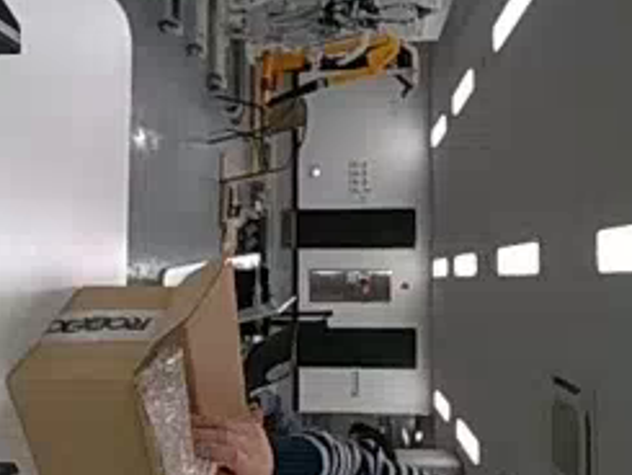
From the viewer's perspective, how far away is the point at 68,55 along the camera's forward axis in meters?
0.542

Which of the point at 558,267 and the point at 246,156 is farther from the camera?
the point at 246,156

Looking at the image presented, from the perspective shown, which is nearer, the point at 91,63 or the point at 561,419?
the point at 91,63

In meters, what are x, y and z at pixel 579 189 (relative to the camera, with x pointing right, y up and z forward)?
(1.842, 0.333, 4.012)

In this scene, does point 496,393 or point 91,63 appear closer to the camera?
point 91,63

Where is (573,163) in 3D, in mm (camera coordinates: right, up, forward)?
(1850, 527, 4116)

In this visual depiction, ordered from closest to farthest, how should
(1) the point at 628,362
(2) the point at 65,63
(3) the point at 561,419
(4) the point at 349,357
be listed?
(2) the point at 65,63 < (1) the point at 628,362 < (3) the point at 561,419 < (4) the point at 349,357

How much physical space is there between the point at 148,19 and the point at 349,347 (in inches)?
250.85

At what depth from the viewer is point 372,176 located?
8.357 metres

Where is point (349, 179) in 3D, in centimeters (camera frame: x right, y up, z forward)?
(48.6, 85.9, 838.5)

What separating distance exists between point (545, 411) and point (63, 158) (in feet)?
15.711

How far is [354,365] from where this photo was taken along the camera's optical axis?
8668 mm

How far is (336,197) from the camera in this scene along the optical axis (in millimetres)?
8429

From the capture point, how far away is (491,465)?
6.128 meters

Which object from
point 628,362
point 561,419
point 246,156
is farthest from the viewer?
point 246,156

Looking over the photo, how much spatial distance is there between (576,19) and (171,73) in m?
2.862

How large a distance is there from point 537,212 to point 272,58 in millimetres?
3382

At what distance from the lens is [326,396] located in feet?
28.715

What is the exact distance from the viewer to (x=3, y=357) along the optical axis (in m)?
0.433

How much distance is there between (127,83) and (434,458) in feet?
27.263

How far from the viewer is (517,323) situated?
5327 mm

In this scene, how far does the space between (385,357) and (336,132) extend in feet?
11.491

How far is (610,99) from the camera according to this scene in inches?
141.33
